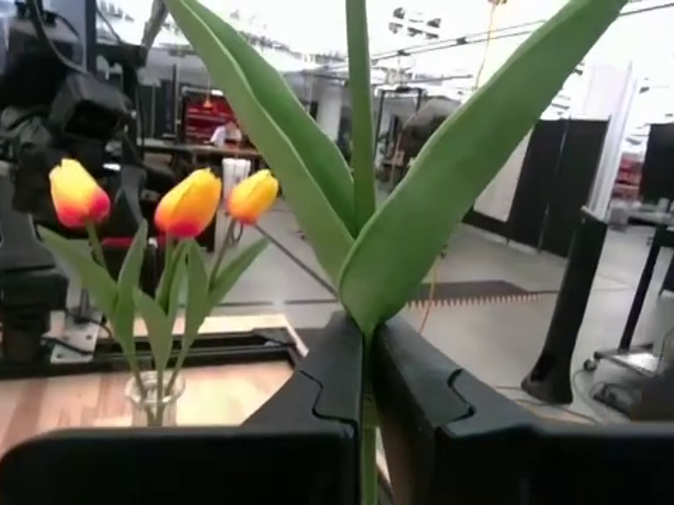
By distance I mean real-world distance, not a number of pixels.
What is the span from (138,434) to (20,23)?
1.627 feet

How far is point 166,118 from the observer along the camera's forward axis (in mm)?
3872

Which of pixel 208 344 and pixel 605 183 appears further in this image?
pixel 605 183

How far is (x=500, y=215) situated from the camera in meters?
5.880

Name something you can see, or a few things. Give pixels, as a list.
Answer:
- green stem [357, 155]

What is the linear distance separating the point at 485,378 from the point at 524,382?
0.214 metres

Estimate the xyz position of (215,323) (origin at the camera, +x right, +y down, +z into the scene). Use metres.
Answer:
(-0.214, 0.125, 0.793)

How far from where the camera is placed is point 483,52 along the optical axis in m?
4.800

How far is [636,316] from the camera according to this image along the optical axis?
9.698ft

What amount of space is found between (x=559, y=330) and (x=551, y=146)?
3526mm

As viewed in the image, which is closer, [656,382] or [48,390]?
[48,390]

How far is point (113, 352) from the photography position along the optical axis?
0.637 m

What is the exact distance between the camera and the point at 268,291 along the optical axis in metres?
3.484

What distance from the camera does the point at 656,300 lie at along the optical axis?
145.86 inches

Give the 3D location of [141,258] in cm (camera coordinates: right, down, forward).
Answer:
(-14.3, 0.5, 32.7)

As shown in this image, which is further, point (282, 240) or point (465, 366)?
point (282, 240)

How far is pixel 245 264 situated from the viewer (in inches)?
14.81

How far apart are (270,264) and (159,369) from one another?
377.2 centimetres
